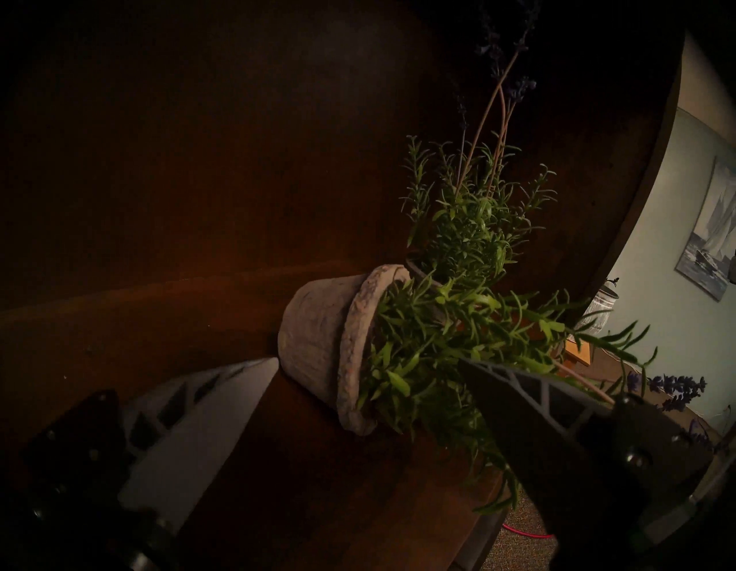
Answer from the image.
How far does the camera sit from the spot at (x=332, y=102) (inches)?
10.2
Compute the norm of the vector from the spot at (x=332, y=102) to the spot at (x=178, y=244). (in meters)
0.196
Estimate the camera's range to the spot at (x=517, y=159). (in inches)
17.1
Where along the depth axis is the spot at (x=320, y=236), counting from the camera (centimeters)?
33.8
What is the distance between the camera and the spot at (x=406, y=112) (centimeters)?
33.5
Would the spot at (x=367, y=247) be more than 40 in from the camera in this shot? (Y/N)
N
